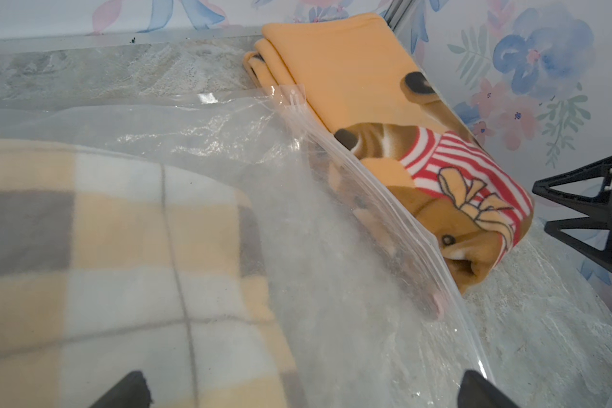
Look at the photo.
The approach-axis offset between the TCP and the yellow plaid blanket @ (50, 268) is 0.07 metres.
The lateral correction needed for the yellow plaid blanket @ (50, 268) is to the left.
